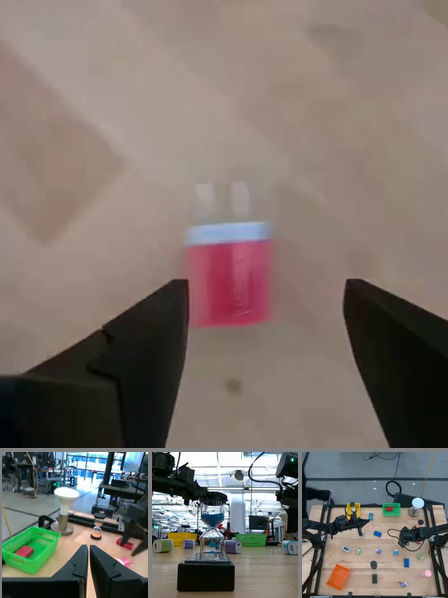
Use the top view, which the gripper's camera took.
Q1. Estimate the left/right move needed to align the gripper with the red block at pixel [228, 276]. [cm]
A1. left by 1.1 centimeters

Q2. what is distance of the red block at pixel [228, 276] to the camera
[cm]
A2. 13.7 centimeters

